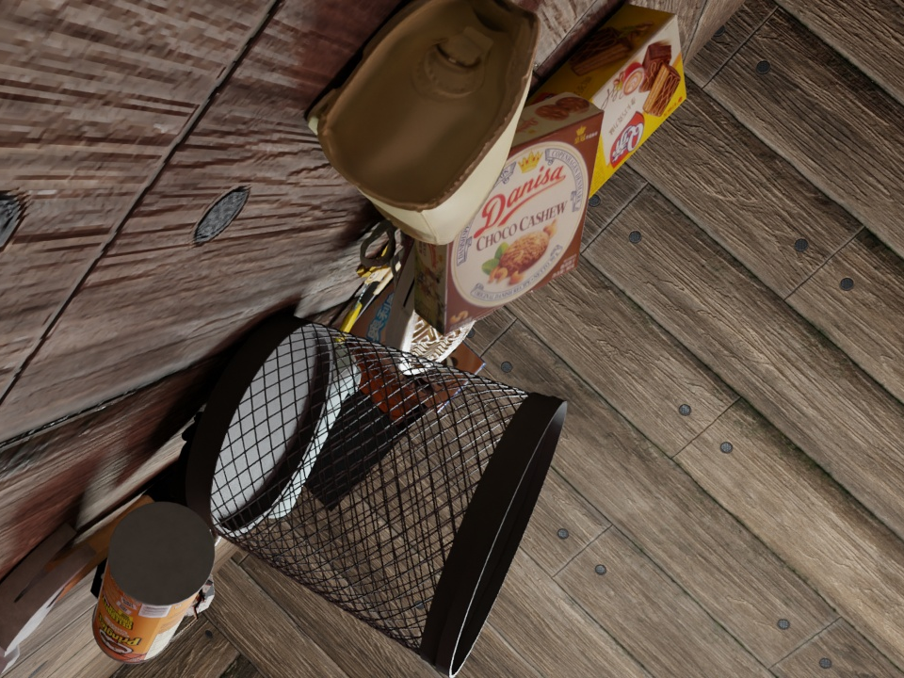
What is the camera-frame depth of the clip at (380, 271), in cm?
83.0
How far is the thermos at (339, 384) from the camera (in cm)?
87.6
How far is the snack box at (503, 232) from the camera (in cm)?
64.8
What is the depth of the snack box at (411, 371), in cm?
105.3
